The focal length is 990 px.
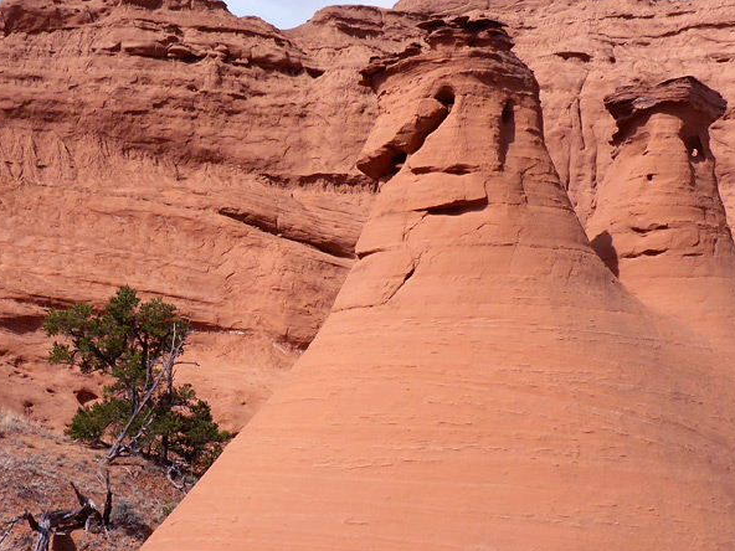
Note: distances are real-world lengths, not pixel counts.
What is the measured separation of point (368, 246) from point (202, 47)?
1162 inches

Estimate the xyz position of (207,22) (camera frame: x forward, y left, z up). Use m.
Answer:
(37.17, 5.94, 9.33)

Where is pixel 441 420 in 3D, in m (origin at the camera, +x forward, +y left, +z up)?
(6.50, -0.48, -0.95)

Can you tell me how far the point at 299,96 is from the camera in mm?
35706

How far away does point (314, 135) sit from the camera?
34850 mm

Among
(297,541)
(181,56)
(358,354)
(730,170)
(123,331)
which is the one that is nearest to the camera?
(297,541)

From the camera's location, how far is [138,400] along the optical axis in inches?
843

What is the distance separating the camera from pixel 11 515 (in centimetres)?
1564

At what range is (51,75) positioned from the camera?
33924mm

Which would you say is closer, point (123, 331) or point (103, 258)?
point (123, 331)

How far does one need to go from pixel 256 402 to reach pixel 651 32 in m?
20.9

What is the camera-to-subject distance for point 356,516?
609 centimetres

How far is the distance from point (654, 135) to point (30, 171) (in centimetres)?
2608

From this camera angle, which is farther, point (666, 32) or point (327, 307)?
point (666, 32)

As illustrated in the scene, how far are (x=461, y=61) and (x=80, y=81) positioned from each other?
28062mm

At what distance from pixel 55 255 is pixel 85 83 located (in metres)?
7.38

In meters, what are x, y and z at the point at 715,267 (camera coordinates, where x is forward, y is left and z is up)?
(9.09, -3.11, 0.06)

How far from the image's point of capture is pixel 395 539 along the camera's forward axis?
593 centimetres

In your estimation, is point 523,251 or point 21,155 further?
point 21,155

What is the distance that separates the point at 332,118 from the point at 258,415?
28165mm

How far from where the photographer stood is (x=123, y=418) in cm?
2053

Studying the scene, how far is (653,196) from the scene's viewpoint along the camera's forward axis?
9405 millimetres

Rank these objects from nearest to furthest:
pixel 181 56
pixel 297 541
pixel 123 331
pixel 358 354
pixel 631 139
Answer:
pixel 297 541 → pixel 358 354 → pixel 631 139 → pixel 123 331 → pixel 181 56
